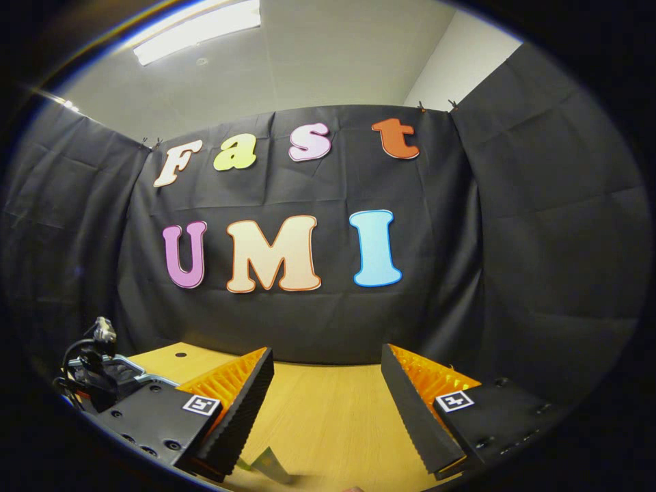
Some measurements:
Out of pixel 503,309 and pixel 306,158, the one further from the camera is pixel 306,158.
Pixel 260,106 sits 187.4 cm from the camera.
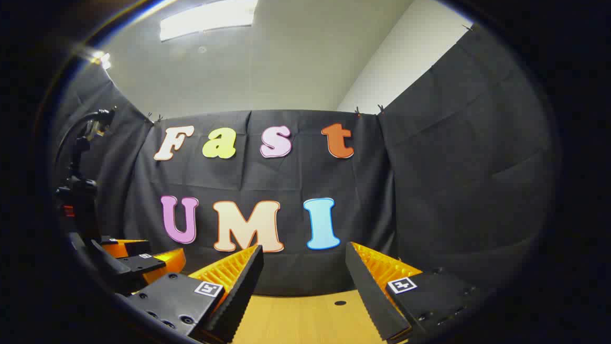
Out of pixel 276,215 and pixel 223,113, the one further from the camera is pixel 223,113.
Pixel 250,100 sits 222.3 cm from the camera.
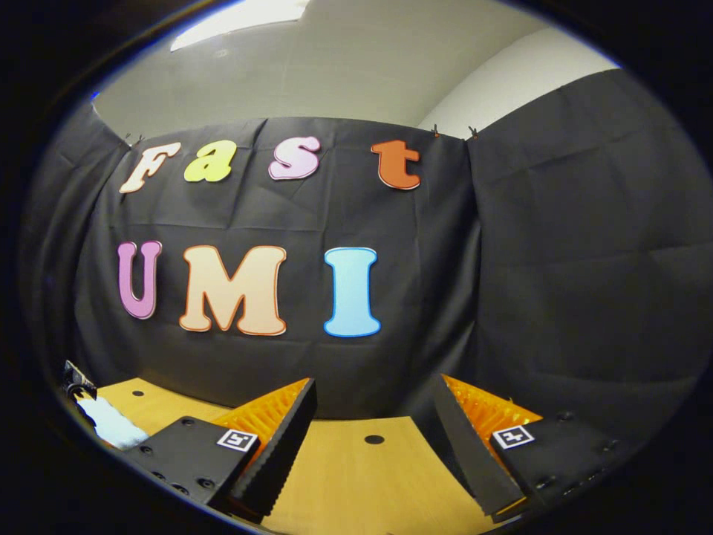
Out of pixel 238,154 and pixel 570,276, the one further from the camera is pixel 238,154.
Pixel 477,352 sits 73.2 cm from the camera.
